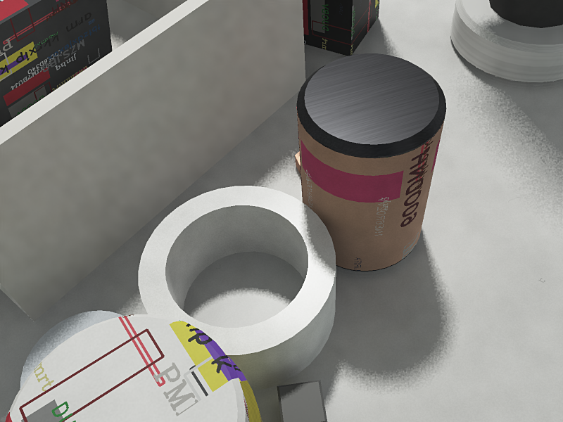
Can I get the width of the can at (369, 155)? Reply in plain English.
71 mm

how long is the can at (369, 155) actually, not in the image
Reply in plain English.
around 124 mm

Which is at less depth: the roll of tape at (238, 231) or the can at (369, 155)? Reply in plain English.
It's the can.

